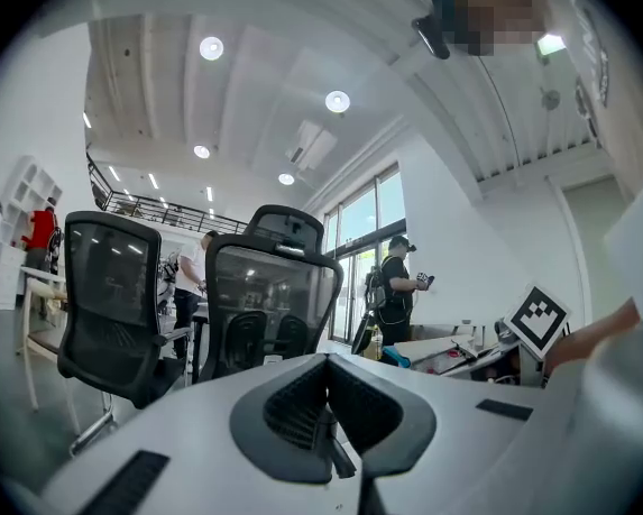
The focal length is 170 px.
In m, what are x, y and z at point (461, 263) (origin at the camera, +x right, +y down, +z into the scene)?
(1.874, 0.042, 1.882)

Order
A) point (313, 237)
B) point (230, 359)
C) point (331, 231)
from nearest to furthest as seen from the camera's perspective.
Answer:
point (230, 359)
point (313, 237)
point (331, 231)

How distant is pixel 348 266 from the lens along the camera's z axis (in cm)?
456.0

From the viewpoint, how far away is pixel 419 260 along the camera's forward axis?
8.084 ft

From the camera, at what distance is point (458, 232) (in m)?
2.001

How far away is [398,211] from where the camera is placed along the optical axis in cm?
344.5

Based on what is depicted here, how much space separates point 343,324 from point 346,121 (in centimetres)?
500.7

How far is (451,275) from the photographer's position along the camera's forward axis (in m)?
1.963

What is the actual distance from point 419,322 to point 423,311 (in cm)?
18.3

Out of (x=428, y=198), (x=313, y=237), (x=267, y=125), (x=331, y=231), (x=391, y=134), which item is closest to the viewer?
(x=313, y=237)

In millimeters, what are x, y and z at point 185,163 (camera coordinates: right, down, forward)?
(-4284, -3074, 4251)

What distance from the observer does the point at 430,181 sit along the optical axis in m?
2.542

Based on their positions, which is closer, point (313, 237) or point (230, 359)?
point (230, 359)

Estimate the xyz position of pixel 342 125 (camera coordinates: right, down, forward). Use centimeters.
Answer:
(49.3, -321.3, 356.4)

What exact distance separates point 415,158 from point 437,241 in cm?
184.0

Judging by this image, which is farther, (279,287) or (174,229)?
(174,229)

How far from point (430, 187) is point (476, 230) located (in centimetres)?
112.4

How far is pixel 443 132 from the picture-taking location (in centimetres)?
120.5

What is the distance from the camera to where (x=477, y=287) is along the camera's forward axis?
163.6cm

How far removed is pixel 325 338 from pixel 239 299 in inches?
169.26

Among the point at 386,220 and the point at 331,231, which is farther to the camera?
the point at 331,231

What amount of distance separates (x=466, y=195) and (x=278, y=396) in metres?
2.754

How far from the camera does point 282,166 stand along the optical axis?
4.911 meters
